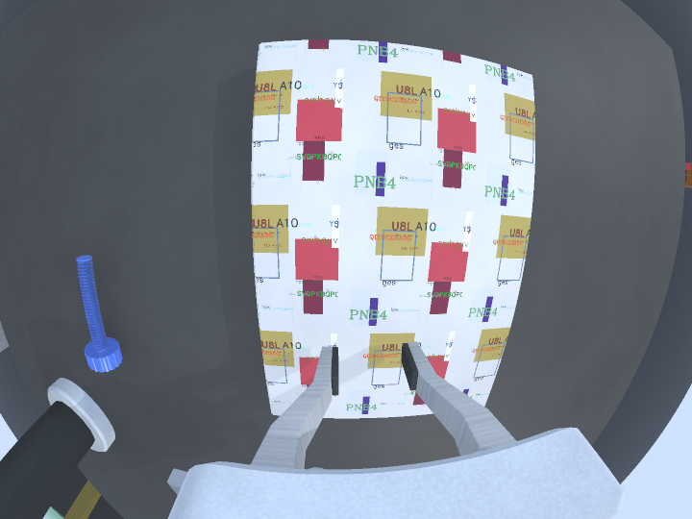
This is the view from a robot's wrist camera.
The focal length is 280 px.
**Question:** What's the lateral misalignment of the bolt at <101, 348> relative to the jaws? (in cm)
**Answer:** 17.7 cm to the left.

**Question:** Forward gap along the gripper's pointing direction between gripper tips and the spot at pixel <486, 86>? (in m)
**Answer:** Around 0.012 m.

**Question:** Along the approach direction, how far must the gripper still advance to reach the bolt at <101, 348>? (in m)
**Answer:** Around 0.012 m.

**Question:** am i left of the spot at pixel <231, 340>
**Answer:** No.

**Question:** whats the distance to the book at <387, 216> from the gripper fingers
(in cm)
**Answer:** Around 6.0 cm.

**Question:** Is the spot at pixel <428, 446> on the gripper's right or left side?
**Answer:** Right.

